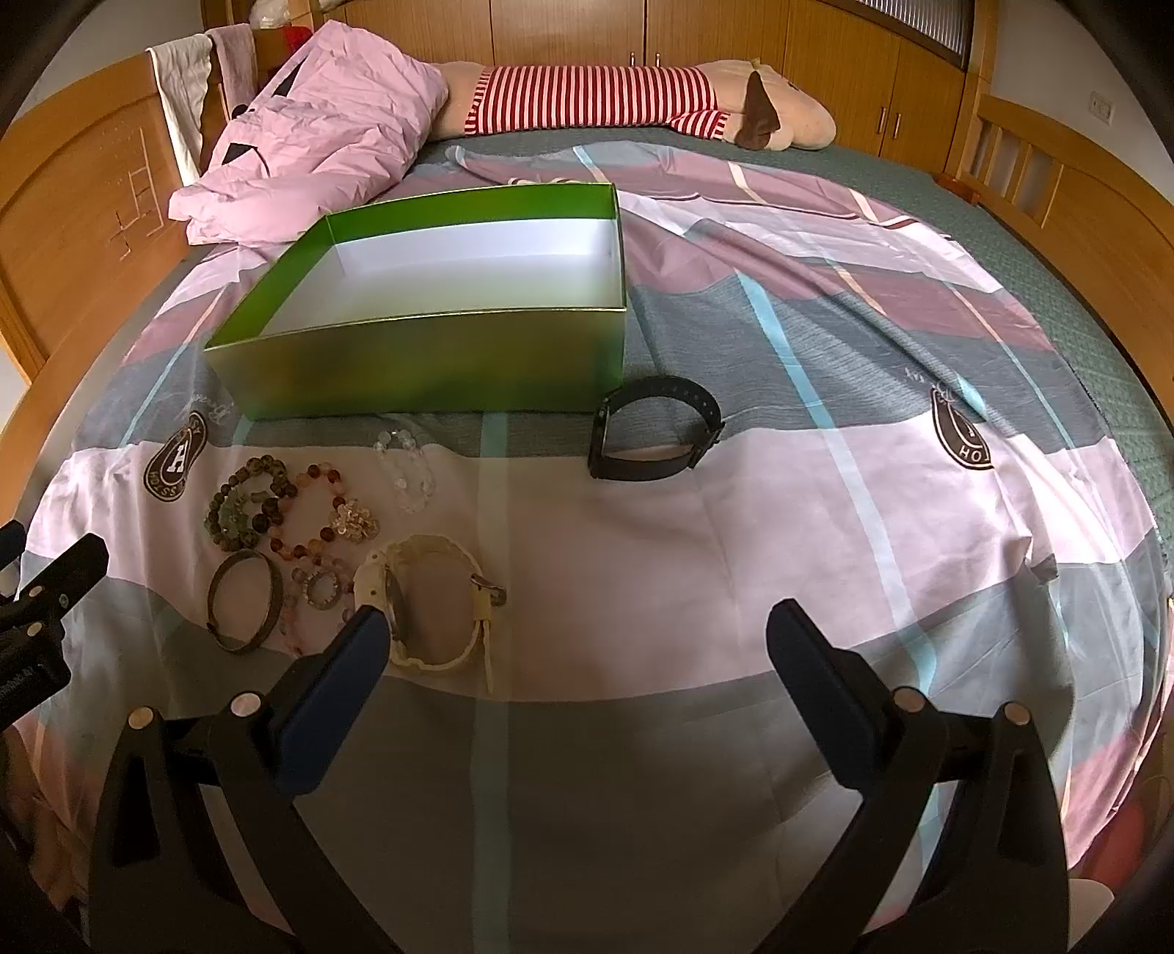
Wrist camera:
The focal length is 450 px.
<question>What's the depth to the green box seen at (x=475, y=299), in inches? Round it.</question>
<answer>Estimated at 13 in.</answer>
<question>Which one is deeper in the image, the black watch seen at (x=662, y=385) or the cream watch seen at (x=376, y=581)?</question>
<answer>The black watch is further.</answer>
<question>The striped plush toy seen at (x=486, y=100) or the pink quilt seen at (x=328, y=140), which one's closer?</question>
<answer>That's the pink quilt.</answer>
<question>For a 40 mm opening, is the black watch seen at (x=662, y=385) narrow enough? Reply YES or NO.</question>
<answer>NO</answer>
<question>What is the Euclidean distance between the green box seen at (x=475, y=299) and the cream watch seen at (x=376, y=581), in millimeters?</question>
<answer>I'd say 251 mm.</answer>
